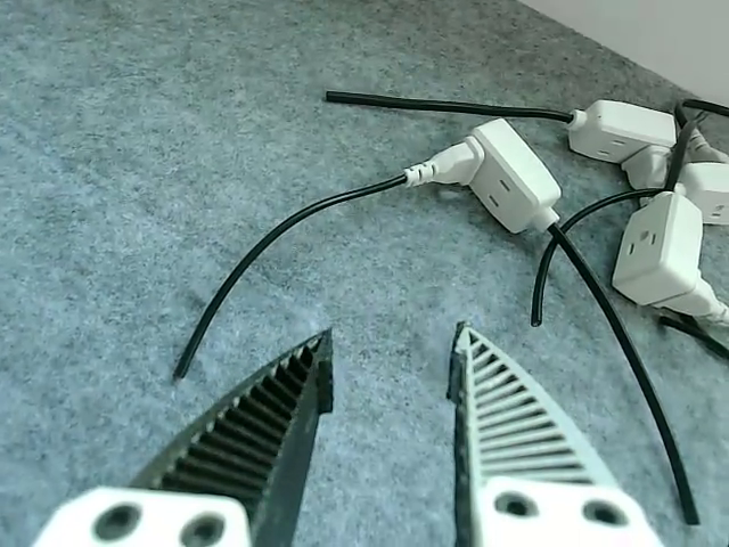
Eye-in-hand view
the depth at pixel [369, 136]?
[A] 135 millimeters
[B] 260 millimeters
B

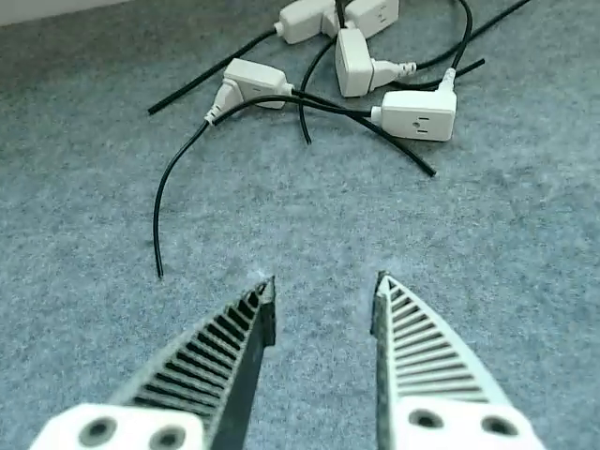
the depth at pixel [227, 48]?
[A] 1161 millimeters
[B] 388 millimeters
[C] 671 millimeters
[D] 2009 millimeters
B

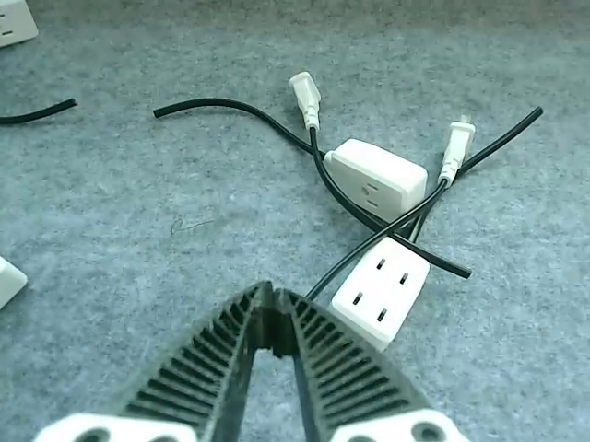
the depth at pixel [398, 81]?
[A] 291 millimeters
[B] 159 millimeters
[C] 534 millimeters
A

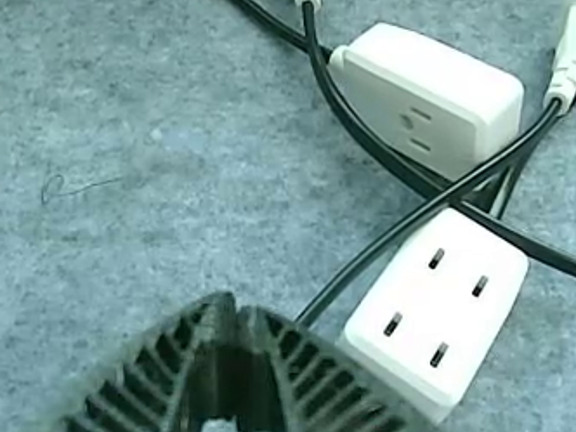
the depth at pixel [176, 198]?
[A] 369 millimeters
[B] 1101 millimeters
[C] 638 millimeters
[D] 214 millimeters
D

